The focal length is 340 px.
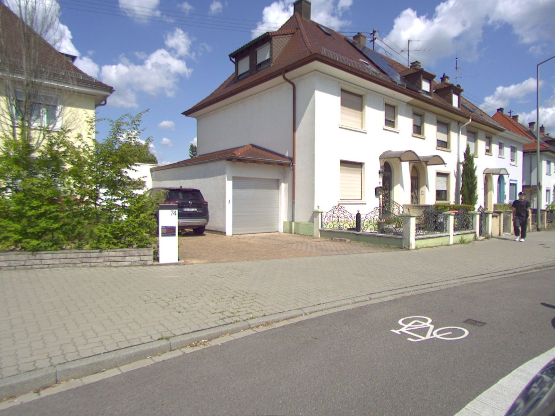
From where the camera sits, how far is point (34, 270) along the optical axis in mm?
5978

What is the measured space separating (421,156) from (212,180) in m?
10.9

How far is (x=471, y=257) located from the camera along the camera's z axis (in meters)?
8.98

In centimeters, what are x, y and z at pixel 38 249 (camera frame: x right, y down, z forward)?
(-438, 73, 624)

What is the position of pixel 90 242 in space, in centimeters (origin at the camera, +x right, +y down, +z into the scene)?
(-356, 63, 648)

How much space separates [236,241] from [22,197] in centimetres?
585

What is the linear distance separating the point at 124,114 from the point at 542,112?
2017 centimetres

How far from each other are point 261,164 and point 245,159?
1027 mm

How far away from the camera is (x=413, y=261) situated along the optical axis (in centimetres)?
829

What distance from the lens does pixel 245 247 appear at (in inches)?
381

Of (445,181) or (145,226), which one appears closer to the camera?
(145,226)

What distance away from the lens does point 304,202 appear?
13337mm

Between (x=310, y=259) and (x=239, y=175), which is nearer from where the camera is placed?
(x=310, y=259)

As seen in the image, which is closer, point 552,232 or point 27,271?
point 27,271

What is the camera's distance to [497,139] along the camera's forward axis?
25001 millimetres

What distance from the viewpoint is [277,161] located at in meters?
13.4

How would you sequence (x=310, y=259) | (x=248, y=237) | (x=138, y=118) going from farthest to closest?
(x=248, y=237), (x=310, y=259), (x=138, y=118)

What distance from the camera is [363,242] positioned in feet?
36.6

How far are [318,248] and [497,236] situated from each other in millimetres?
8243

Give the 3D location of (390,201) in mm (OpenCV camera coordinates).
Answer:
(4971, -287, 15223)

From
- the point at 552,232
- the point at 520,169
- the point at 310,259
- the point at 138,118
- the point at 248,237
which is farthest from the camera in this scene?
the point at 520,169

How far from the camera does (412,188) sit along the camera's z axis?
57.0ft

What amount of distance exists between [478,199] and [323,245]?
14.4m
